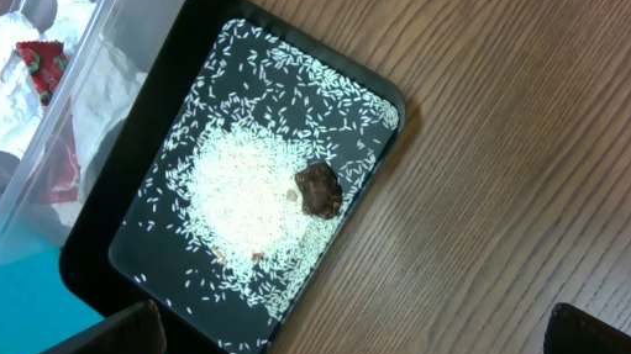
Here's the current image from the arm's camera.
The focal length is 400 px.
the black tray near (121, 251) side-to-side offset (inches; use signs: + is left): 8.2
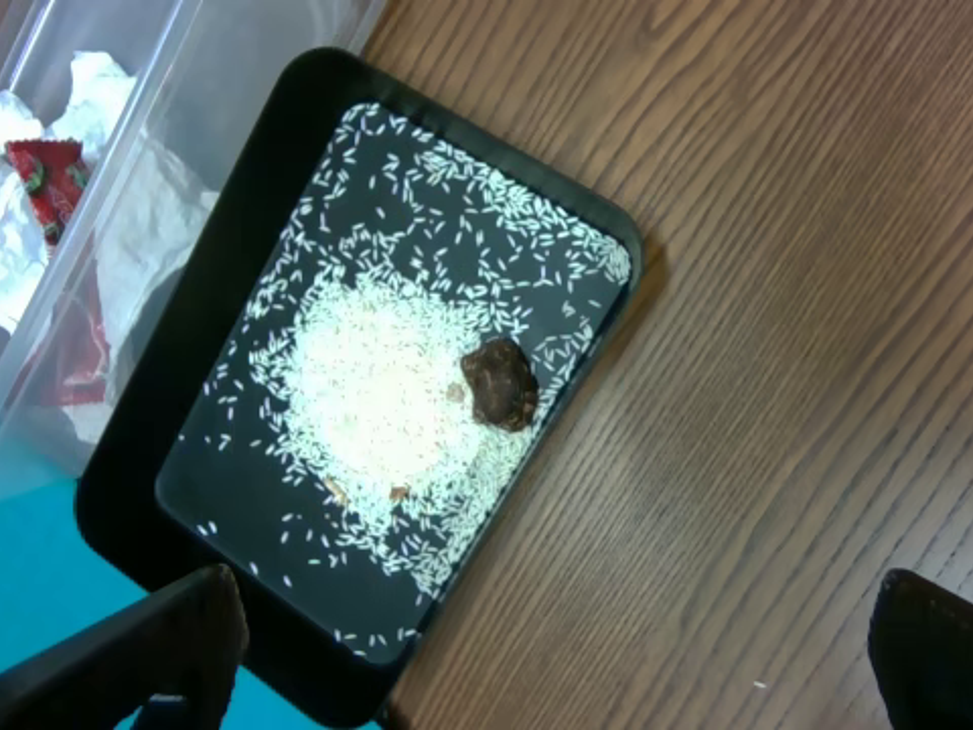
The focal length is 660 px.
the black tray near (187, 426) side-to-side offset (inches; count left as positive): 7.9
